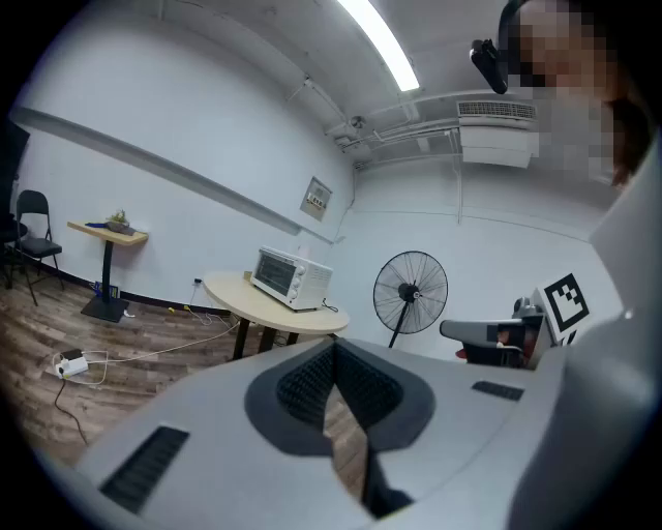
distance camera to the surface at x=342, y=228: 2.61 m.
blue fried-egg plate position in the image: No blue fried-egg plate in view.
toaster oven (x, y): x=292, y=276
